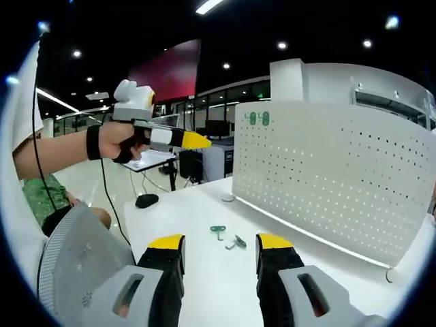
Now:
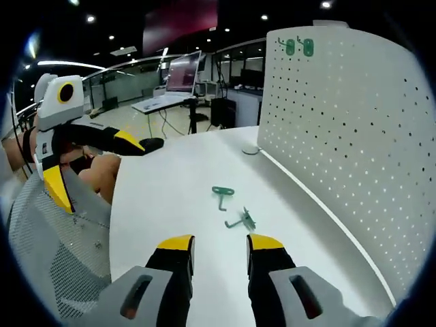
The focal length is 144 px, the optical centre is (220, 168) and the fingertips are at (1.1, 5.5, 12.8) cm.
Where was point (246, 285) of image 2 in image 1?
[254, 285]
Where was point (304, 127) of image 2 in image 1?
[270, 176]
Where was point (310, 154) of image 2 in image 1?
[279, 196]
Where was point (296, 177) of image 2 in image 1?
[270, 213]
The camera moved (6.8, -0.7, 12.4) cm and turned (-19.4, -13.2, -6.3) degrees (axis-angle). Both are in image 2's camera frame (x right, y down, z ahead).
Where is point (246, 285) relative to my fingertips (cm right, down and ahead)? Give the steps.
In image 1: (254, 285)
Lens distortion: too large to triangulate
Estimated depth ≈ 14.4 cm
Right of the camera ≈ 3.5 cm
Down from the camera ≈ 15.7 cm
From the fingertips = (right, down, depth) - fingertips = (3.5, 15.7, 14.4) - (1.1, 5.5, 12.8) = (2.4, 10.2, 1.6) cm
Is that point where the fingertips would close? no
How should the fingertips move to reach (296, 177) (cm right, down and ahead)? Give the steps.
In image 1: (270, 213)
Lens distortion: small
Corrected for the turn = (270, 213) rotated by (19.4, 13.2, 6.3) degrees = (304, 172)
Shift in x = 304 - 296 = 8 px, too small to triangulate
Estimated depth ≈ 31.7 cm
Right of the camera ≈ 18.7 cm
Down from the camera ≈ 2.2 cm
From the fingertips = (right, down, depth) - fingertips = (18.7, 2.2, 31.7) - (1.1, 5.5, 12.8) = (17.6, -3.3, 18.9) cm
Is that point where the fingertips would close? no
